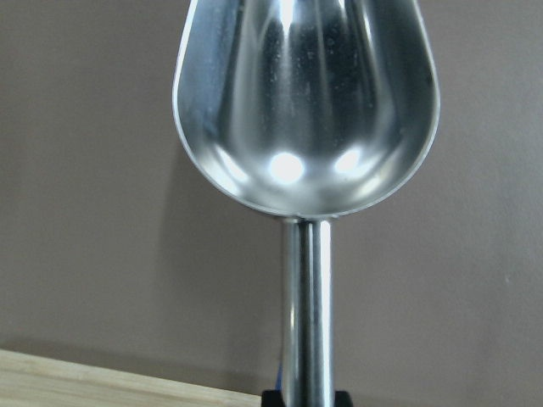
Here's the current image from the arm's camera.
What depth would a depth sensor at the camera report for the spot at (56,41)?
Roughly 0.240 m

Need depth of the spot at (529,165) from the camera.
Roughly 0.240 m

Between the spot at (253,20) and the spot at (20,292), which is further from where the shot was taken?
The spot at (20,292)

Is the spot at (372,253) in excess of 0.2 m from the lens? Write 1 for yes and 0 for no.
1

How far does the camera sit from the spot at (195,28)?
Roughly 0.150 m

